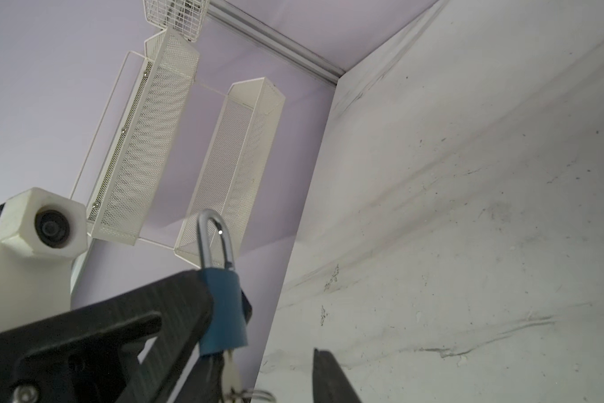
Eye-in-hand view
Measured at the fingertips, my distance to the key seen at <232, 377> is 1.0 centimeters.
